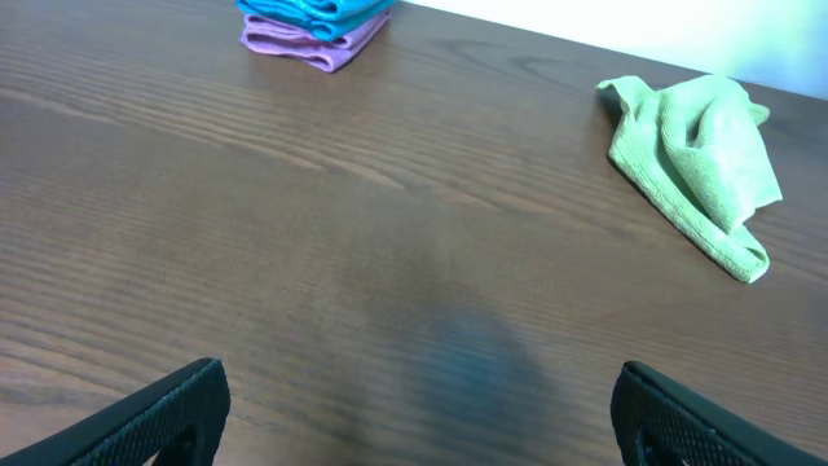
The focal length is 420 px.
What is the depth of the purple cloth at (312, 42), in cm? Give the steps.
True span ≈ 12.2 cm
Edges: (246, 46), (368, 40)
Apparent span = sqrt((368 - 246)^2 + (46 - 40)^2) = 122 px
Depth = focal length * true span / apparent span = 420 * 12.2 / 122 = 42.0 cm
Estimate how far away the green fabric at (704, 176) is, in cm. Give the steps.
True span ≈ 11.2 cm
Edges: (638, 186), (770, 167)
Apparent span = sqrt((770 - 638)^2 + (186 - 167)^2) = 133 px
Depth = focal length * true span / apparent span = 420 * 11.2 / 133 = 35.4 cm
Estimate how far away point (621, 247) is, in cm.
31.5
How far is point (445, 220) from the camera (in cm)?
30.5
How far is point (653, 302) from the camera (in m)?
0.286
